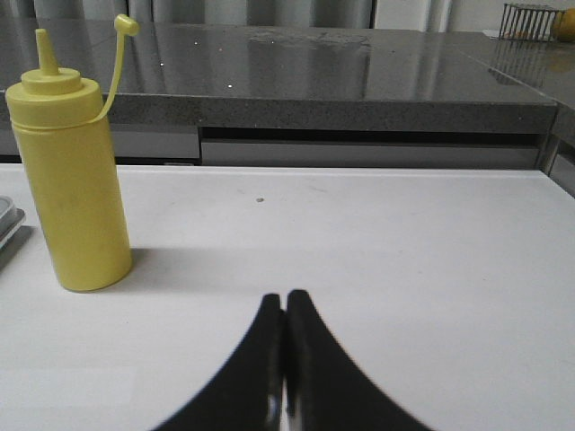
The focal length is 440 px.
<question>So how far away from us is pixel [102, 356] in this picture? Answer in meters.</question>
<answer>0.314 meters.</answer>
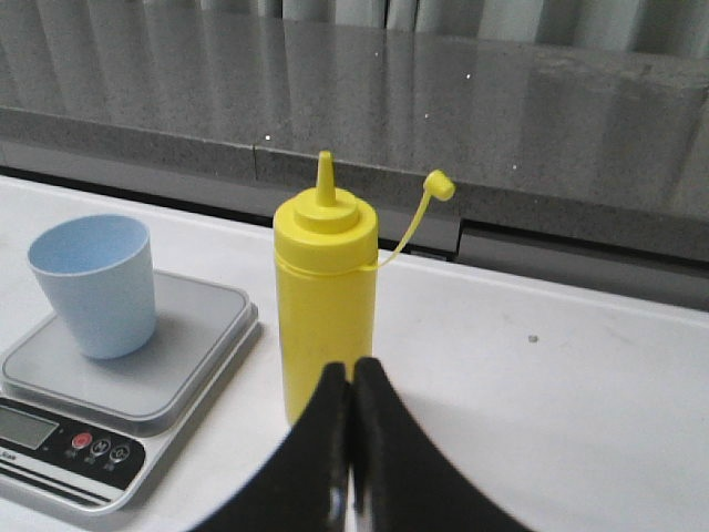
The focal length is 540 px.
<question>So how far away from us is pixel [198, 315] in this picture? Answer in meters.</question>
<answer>0.430 meters.</answer>
